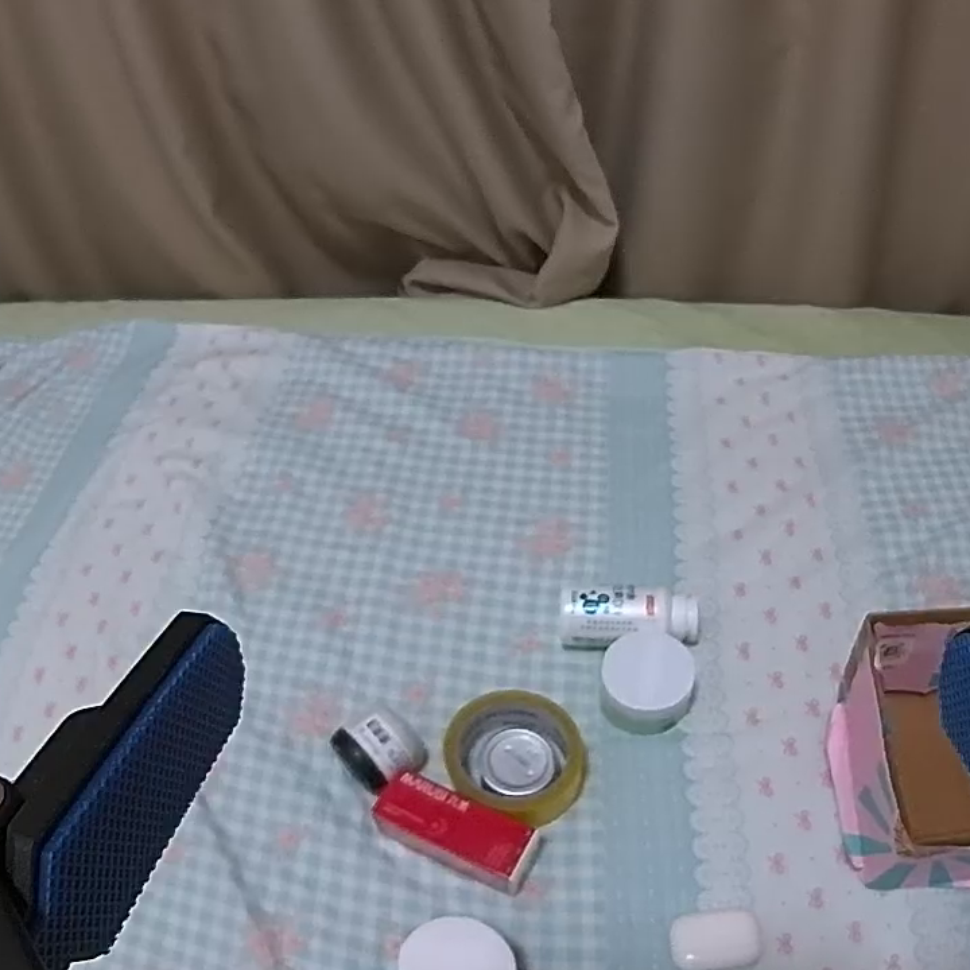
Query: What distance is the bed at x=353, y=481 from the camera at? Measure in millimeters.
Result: 810
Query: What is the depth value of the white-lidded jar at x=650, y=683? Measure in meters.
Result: 0.602
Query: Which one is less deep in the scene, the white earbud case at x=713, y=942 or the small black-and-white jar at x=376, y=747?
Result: white earbud case
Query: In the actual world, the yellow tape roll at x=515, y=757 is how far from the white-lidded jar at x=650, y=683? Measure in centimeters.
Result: 11.9
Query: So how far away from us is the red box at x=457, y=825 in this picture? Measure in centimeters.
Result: 49.2
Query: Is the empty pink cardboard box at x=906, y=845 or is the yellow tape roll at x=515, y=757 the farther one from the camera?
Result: yellow tape roll
